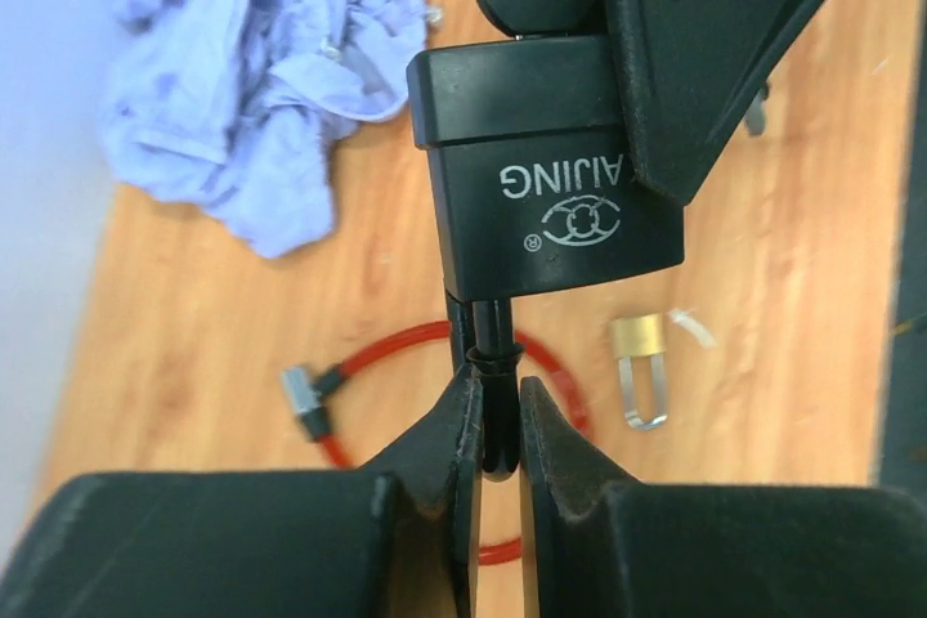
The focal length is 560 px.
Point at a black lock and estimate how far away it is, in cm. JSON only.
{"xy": [551, 224], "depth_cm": 10.5}
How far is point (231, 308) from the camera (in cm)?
50.1
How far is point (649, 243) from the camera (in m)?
0.111
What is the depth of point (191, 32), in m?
0.478
